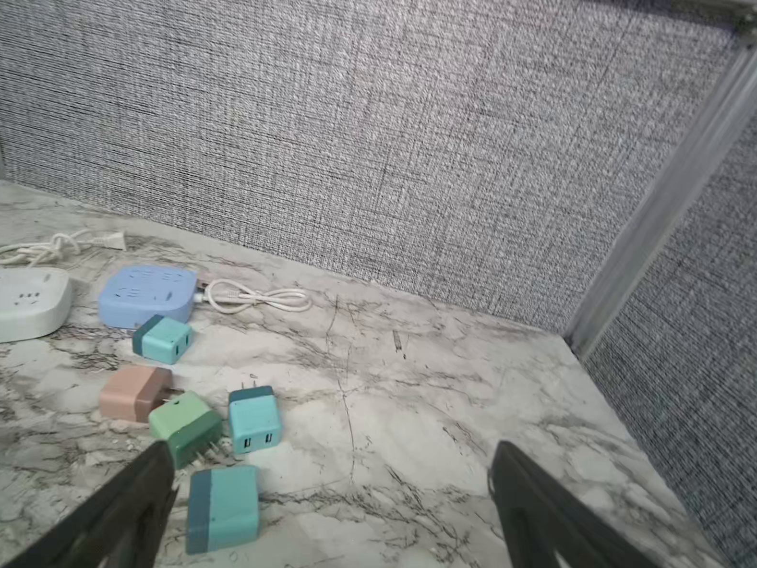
Moving sideways at a steady speed, the plug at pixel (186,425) would exit the picture slowest by heading which way, left or right? Answer in JSON.
=> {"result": "right"}
Could the gripper sweep through the whole right half of the photo and hit the plug? Answer in JSON.
=> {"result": "no"}
If you ran np.flipud on the photo, which side would the blue cube socket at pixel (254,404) appear on, left or right? Answer in JSON.
=> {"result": "left"}
Sliding the blue cube socket straight sideways out of the frame, which way is the shorter trip, right or left? Answer in JSON.
=> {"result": "left"}
